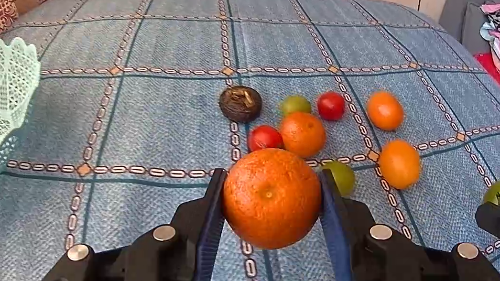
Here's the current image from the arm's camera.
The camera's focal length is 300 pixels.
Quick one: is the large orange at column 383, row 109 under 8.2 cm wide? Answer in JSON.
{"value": true}
